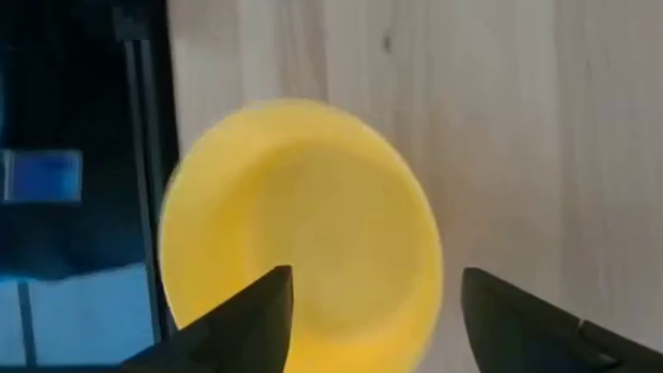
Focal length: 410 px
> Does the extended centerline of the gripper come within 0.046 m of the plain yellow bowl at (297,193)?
Yes.
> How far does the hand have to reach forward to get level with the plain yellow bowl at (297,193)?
3.9 cm.
